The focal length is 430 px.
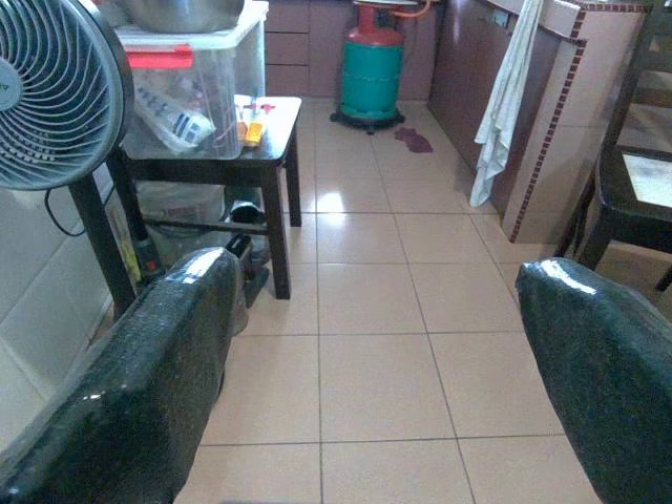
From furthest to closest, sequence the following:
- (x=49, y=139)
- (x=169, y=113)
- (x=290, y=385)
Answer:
(x=290, y=385)
(x=169, y=113)
(x=49, y=139)

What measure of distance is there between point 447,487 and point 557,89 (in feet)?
3.227

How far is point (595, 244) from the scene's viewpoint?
34.02 inches

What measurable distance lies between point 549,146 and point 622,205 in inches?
14.62

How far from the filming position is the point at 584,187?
1.217 meters

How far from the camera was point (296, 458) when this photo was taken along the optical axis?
0.806 meters

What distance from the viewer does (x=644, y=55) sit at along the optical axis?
93.8 cm

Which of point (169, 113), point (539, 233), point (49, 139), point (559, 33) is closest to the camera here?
point (49, 139)

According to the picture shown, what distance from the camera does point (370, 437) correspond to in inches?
32.90

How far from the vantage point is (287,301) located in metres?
1.101

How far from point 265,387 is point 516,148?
100.6cm

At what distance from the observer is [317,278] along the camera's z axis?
3.831 ft

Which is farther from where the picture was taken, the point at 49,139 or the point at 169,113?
the point at 169,113

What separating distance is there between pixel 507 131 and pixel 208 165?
87.8 cm

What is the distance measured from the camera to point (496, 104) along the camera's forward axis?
125.1 centimetres

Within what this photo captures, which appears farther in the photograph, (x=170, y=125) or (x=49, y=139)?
(x=170, y=125)

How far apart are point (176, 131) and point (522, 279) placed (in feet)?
2.737

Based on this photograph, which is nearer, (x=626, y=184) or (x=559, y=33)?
(x=626, y=184)

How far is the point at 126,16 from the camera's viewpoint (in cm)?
79.1

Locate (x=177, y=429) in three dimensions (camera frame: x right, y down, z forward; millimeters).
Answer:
(-26, 29, 68)

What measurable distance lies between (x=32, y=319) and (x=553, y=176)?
1299 mm

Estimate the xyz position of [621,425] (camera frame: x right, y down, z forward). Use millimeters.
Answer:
(44, 28, 66)

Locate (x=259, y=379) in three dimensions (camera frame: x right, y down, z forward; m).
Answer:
(-0.170, 0.290, 0.926)
